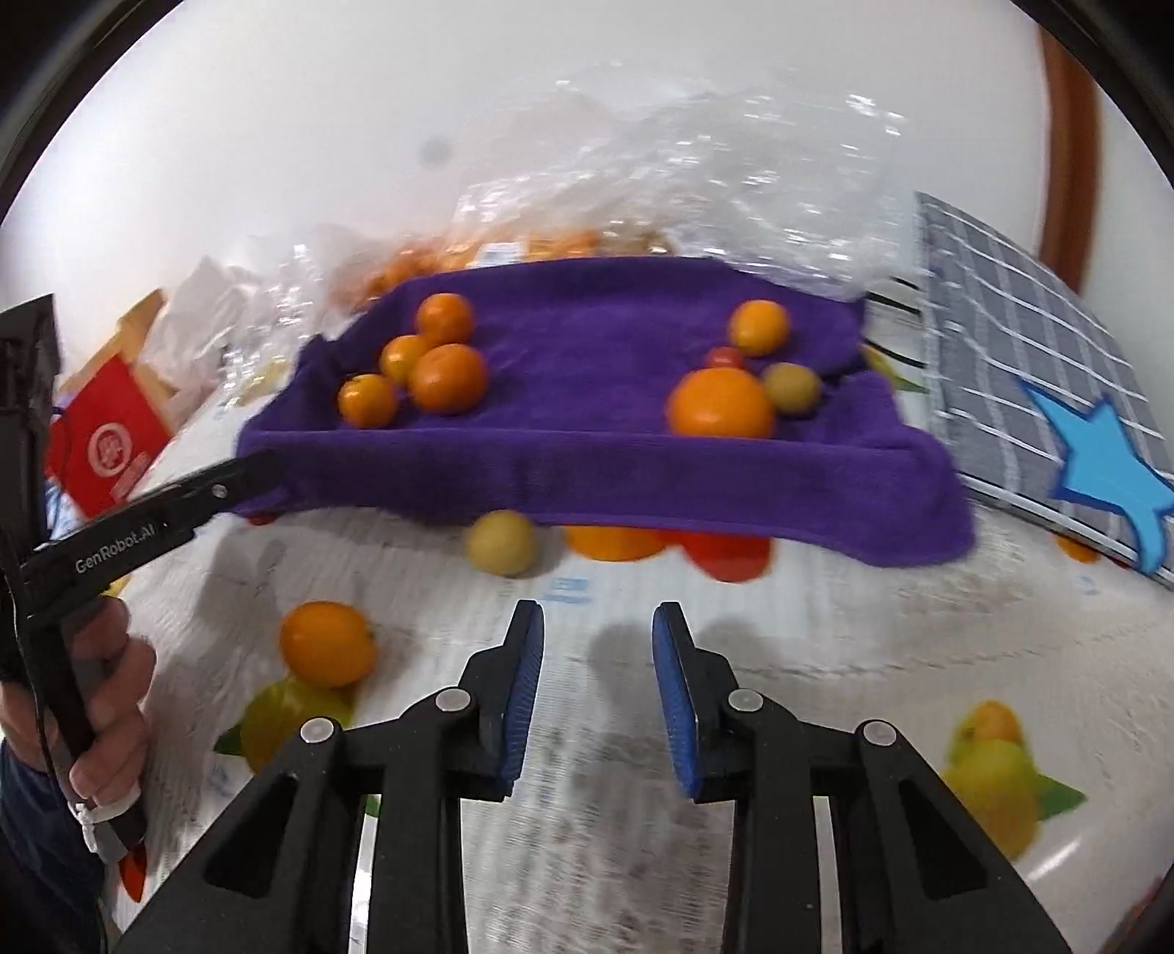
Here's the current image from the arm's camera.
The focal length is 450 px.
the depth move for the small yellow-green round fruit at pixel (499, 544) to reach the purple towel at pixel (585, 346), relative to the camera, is farther
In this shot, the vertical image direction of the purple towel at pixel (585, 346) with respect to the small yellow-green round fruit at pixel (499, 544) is up.
